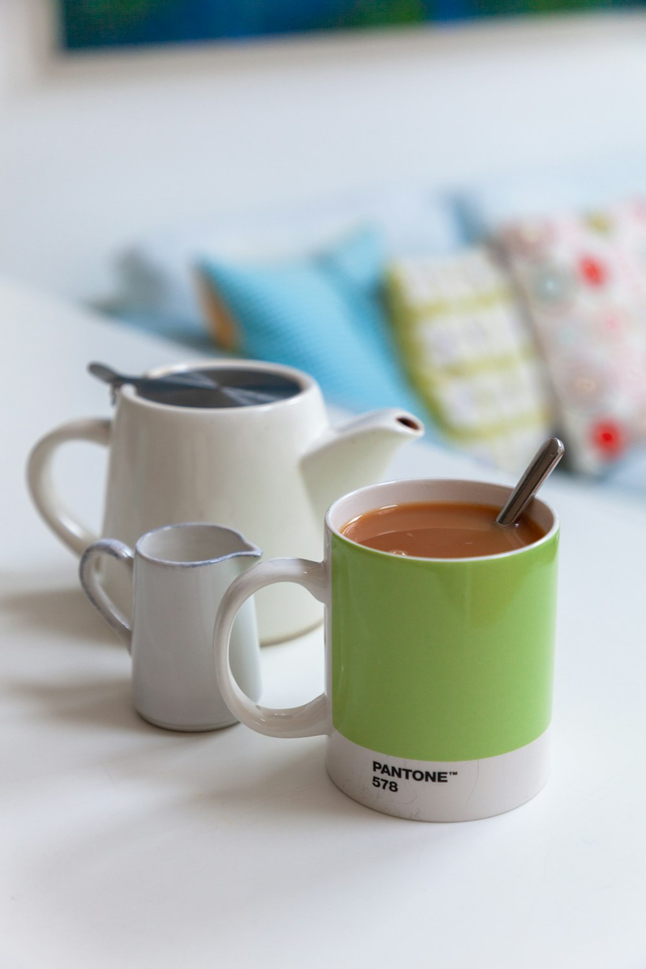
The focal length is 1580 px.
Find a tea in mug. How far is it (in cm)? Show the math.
Pixel: (440, 530)
Opposite edges: (343, 528), (542, 534)
Size in the image = √((542 − 343)² + (534 − 528)²) = 199 px
Actual size ≈ 8.2 cm
Depth = focal length × actual size / size in the image = 1580 × 8.2 / 199 = 65.1 cm
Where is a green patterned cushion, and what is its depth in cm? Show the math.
Pixel: (469, 354)
Opposite edges: (425, 259), (524, 464)
Size in the image = √((524 − 425)² + (464 − 259)²) = 228 px
Actual size ≈ 26.2 cm
Depth = focal length × actual size / size in the image = 1580 × 26.2 / 228 = 181.6 cm
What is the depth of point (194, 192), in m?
1.986
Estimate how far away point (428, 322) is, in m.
1.789
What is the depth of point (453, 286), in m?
1.835
